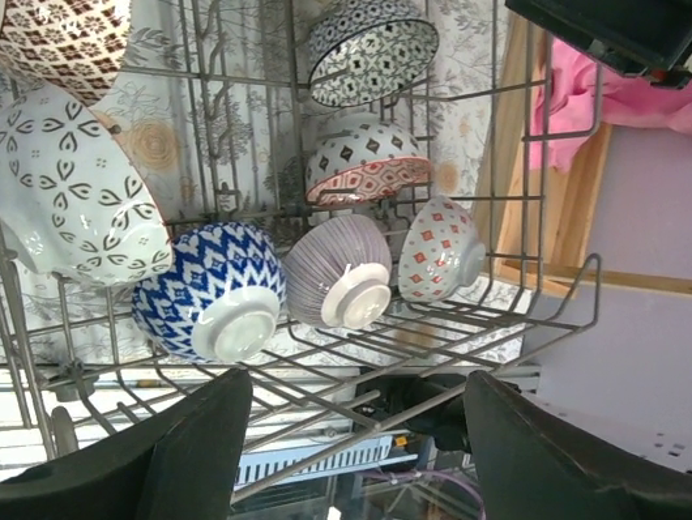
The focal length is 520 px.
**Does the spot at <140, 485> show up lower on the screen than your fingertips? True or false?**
true

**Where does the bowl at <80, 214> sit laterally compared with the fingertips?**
134 mm to the left

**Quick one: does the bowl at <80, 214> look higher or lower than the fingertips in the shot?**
higher

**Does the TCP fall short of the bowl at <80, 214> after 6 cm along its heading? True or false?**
true

